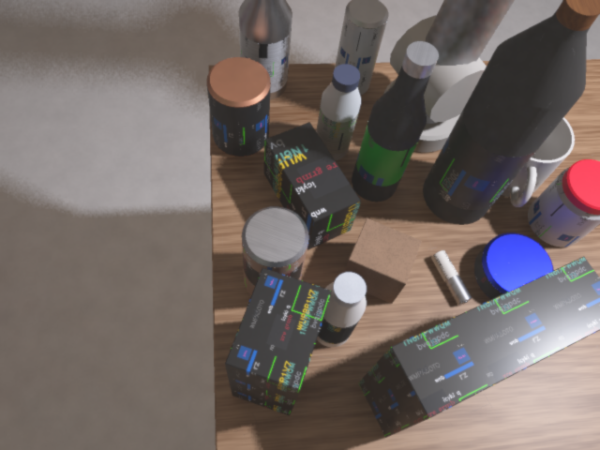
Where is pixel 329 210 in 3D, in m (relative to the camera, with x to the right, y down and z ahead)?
(0.032, -0.016, 0.600)

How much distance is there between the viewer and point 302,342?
0.451 meters

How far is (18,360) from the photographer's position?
1.442m

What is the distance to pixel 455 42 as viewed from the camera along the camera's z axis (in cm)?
59.8

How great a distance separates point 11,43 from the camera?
1.912 m

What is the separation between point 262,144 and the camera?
0.711m

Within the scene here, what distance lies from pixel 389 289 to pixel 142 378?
103.9 cm

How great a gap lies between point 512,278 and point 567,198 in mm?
110

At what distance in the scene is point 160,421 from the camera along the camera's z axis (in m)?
1.400

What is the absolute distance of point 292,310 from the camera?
463mm

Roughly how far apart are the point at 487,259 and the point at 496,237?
1.33 inches

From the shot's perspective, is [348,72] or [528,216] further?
[528,216]

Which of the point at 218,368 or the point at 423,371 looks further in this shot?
the point at 218,368

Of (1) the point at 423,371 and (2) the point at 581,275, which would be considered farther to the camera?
(2) the point at 581,275

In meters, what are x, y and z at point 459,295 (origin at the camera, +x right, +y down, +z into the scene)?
(0.185, 0.082, 0.632)

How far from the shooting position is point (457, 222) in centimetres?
68.7

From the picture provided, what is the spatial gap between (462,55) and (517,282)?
0.264 m

